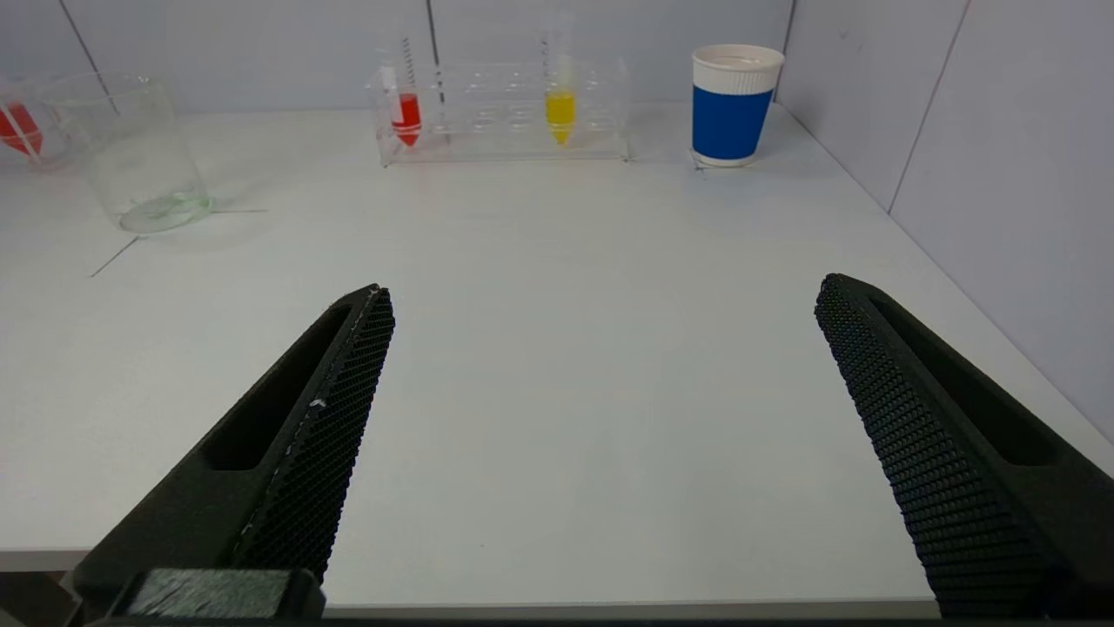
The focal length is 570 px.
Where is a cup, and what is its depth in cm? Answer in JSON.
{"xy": [736, 68], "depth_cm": 46.0}
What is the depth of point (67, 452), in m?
0.277
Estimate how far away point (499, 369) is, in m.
0.317
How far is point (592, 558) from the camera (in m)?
0.228
